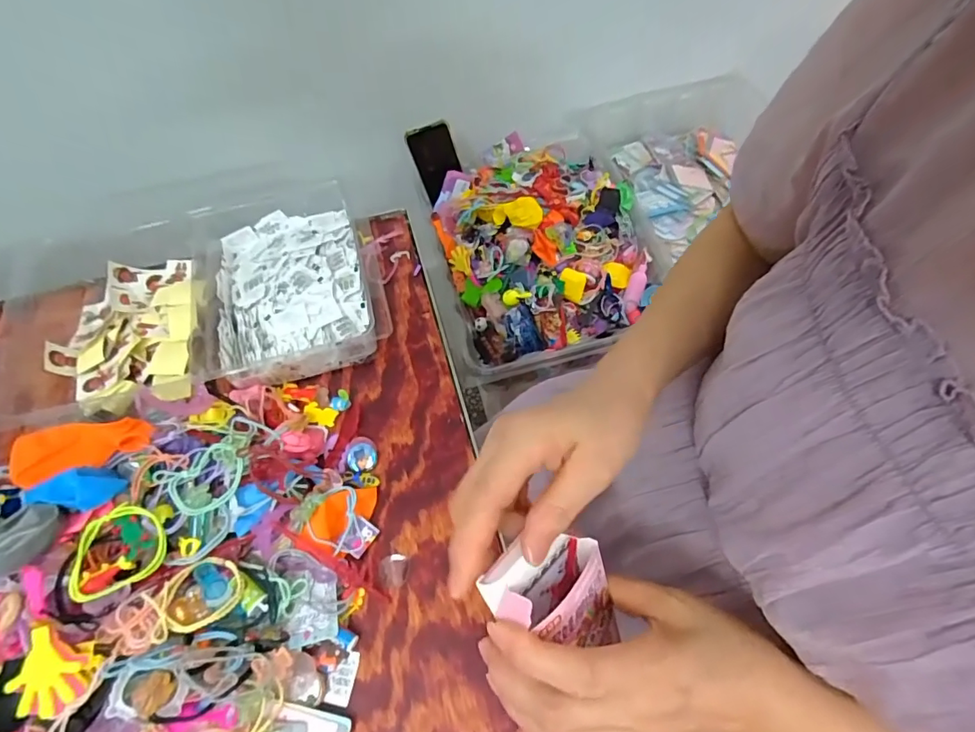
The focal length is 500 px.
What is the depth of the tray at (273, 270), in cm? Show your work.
Edge pixels: (284, 191), (284, 381)
Physical span ≈ 18.4 cm
Apparent span = 381 − 191 = 190 px
Distance from the camera = focal length × physical span ÷ apparent span = 500 × 18.4 ÷ 190 = 48.4 cm
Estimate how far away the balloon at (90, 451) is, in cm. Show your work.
Edge pixels: (9, 468), (152, 424)
Physical span ≈ 11.3 cm
Apparent span = √((152 − 9)² + (468 − 424)²) = 150 px
Distance from the camera = focal length × physical span ÷ apparent span = 500 × 11.3 ÷ 150 = 37.7 cm
